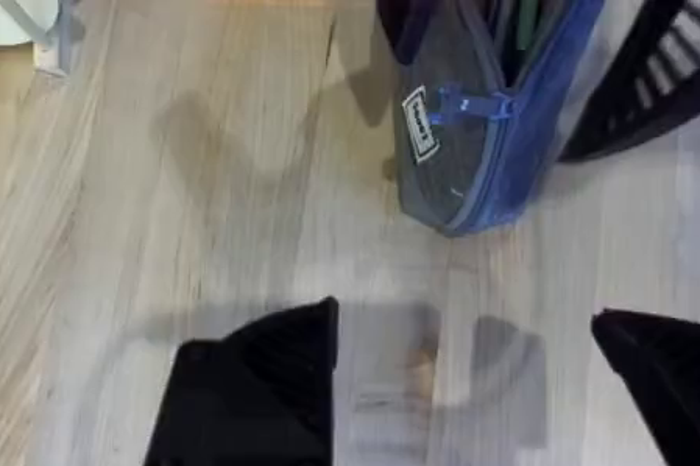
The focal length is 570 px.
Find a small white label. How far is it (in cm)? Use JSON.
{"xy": [426, 145], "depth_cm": 31.4}
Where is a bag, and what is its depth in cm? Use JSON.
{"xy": [488, 52], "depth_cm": 26.6}
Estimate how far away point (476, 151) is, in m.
0.281
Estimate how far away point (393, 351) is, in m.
0.339
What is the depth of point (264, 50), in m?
0.361
